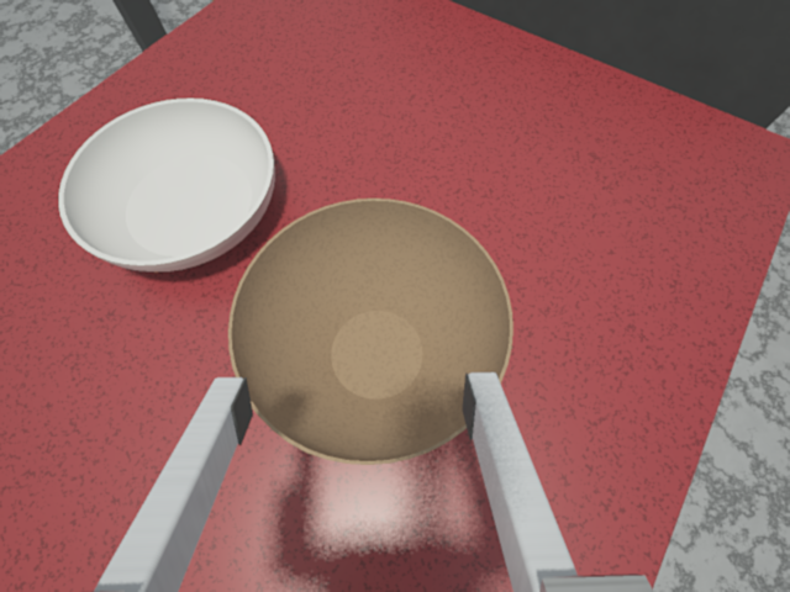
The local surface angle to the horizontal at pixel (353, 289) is 48 degrees.
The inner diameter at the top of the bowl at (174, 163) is 13.5 cm.
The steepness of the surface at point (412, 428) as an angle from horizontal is 56 degrees.
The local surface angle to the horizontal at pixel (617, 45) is 90 degrees.
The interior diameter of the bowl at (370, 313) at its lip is 13.6 cm.
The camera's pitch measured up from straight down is 24 degrees.
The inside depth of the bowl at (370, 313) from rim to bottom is 6.8 cm.
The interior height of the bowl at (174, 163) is 3.2 cm.
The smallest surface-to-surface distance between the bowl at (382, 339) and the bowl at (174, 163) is 4.8 cm.
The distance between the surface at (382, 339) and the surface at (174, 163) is 21.8 cm.
